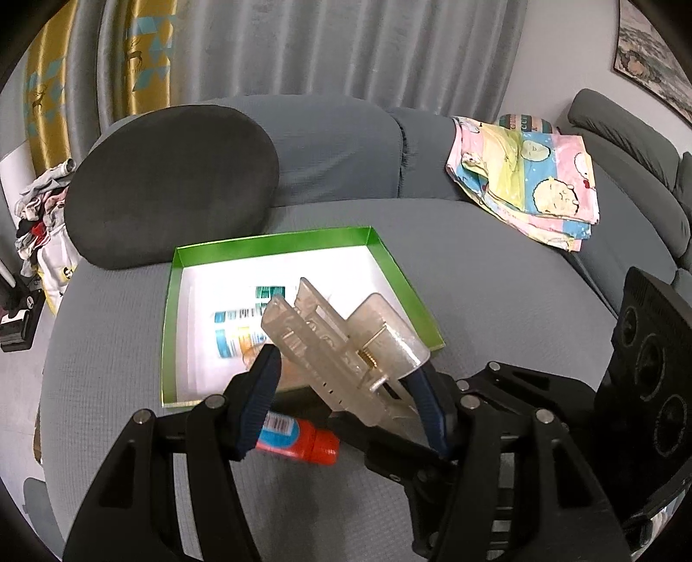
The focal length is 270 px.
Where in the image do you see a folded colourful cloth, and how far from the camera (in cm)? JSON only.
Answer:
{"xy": [527, 172], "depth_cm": 64.9}

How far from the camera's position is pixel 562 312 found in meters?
0.417

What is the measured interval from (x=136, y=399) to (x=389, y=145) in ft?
2.146

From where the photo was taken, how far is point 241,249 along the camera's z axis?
30.2 centimetres

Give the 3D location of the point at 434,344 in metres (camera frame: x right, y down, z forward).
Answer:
(0.086, 0.060, 0.252)

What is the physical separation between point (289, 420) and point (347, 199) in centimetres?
49.4

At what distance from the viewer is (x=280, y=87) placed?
0.687 m

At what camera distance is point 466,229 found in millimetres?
555

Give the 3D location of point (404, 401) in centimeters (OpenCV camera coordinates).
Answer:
(2.5, 5.1, 10.7)

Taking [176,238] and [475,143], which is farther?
[475,143]

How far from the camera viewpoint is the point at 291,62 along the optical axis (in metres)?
0.638

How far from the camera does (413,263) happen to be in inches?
16.89

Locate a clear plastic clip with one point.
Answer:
(341, 342)

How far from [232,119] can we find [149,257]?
25.8 centimetres

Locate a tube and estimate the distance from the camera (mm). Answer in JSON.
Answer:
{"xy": [242, 329], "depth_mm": 239}

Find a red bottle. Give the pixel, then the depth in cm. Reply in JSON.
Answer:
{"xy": [298, 441], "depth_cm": 17.7}

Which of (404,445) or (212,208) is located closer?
(404,445)

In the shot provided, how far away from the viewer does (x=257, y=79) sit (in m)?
0.636

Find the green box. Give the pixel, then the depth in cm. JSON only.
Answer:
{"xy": [389, 264], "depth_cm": 32.2}

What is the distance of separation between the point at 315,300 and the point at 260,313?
150 millimetres

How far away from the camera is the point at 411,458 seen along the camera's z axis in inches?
3.29

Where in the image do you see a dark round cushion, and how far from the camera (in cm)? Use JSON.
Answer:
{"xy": [173, 181], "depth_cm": 29.4}

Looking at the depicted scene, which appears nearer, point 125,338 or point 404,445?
point 404,445
